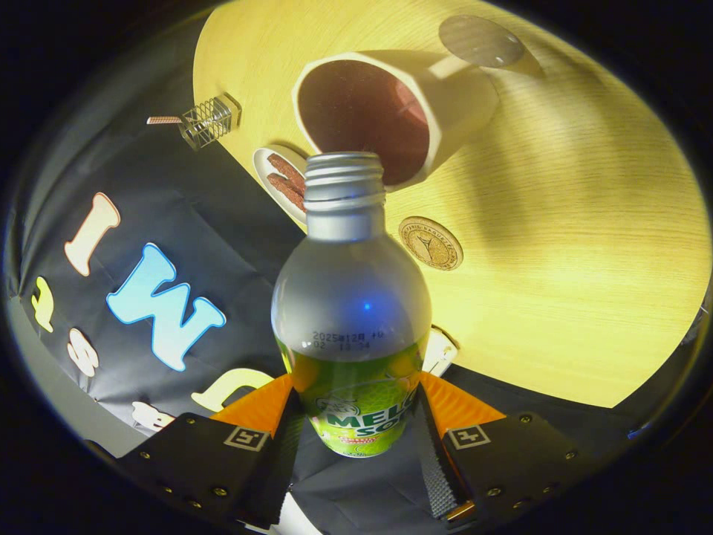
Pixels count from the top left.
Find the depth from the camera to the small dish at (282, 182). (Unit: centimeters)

About 44.5 centimeters

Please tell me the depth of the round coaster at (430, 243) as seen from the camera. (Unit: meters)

About 0.331 meters

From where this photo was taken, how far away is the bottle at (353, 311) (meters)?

About 0.075 meters

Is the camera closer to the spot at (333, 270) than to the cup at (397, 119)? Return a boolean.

True

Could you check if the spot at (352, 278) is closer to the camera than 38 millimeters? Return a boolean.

False

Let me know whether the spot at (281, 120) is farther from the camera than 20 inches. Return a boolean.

False

